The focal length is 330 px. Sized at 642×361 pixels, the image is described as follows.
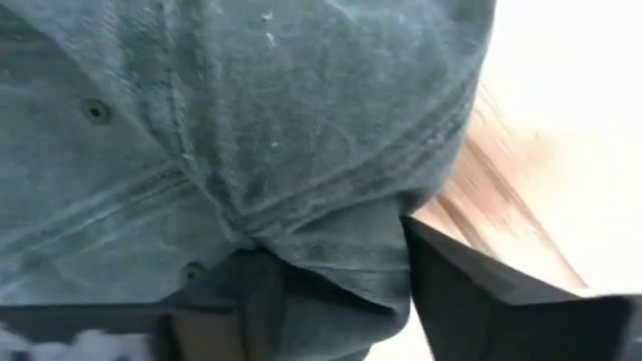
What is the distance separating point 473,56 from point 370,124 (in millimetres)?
35

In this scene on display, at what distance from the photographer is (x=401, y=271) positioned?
0.326 feet

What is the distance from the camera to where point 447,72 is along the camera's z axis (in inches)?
3.61

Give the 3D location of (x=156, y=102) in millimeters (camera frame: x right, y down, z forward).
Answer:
(-45, -21, 89)

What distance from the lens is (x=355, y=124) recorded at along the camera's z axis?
9.2cm

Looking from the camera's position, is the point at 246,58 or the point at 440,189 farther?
the point at 440,189

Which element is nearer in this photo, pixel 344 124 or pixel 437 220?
pixel 344 124

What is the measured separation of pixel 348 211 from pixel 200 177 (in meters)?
0.04

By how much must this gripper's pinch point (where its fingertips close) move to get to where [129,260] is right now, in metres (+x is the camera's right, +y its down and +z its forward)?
(-0.075, 0.009, 0.000)

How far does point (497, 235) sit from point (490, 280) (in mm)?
50

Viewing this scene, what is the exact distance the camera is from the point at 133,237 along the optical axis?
0.357 feet

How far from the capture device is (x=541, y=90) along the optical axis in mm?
91

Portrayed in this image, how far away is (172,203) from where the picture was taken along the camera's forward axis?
0.11 m

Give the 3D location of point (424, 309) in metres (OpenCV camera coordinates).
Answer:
(0.029, 0.035, 0.087)

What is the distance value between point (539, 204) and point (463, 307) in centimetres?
5.4

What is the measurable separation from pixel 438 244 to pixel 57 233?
0.12m

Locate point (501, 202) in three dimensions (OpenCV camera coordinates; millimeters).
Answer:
(58, 7, 104)

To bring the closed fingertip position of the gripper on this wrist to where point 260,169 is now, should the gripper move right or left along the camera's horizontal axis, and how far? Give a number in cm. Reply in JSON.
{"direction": "left", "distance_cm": 2.7}

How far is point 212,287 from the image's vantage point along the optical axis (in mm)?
62

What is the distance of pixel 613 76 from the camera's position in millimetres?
86

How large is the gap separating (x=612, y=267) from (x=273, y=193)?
0.352ft

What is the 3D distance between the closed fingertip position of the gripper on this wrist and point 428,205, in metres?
0.03

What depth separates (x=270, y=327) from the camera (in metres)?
0.08

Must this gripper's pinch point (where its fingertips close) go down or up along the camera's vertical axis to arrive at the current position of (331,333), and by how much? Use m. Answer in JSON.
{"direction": "down", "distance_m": 0.031}
